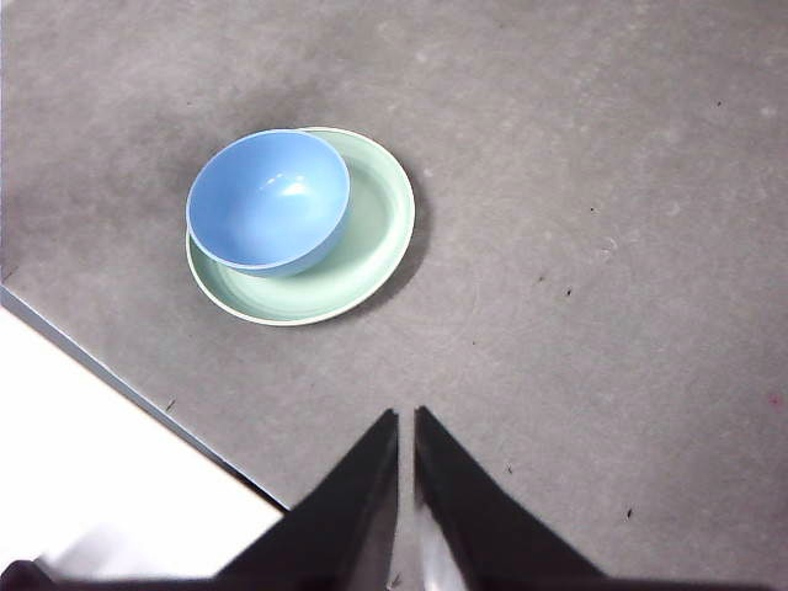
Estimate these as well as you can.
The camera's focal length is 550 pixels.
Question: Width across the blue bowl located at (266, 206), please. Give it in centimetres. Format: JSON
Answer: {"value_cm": 13.0}

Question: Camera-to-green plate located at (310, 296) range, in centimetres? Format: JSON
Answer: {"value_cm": 46.3}

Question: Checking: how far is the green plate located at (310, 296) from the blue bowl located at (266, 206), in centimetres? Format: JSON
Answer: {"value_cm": 10.2}

